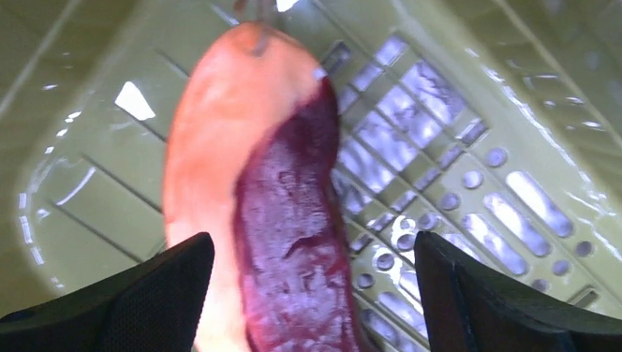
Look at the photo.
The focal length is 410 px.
nearest pick (the spot at <105, 30>, the spot at <156, 334>)	spot at <156, 334>
depth reading for the spot at <581, 182> (cm)	20.9
the spot at <590, 134> → the spot at <256, 114> length (cm)	16.4
distance the spot at <105, 30> to the spot at <148, 87> (cm)	3.1
real distance the spot at <581, 182> to the spot at <156, 334> (cm)	21.7
